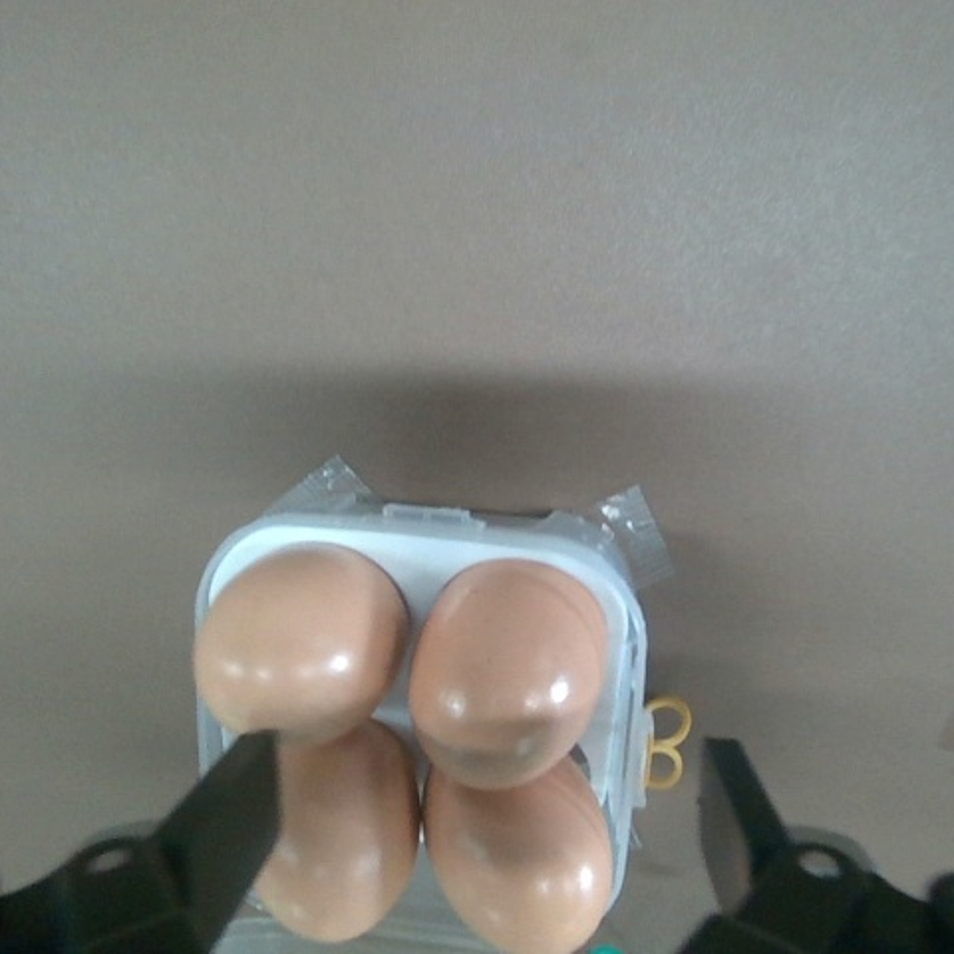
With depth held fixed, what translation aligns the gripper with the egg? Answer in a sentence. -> The offset is 0.003 meters to the right and 0.025 meters up.
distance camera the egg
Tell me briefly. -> About 0.151 meters.
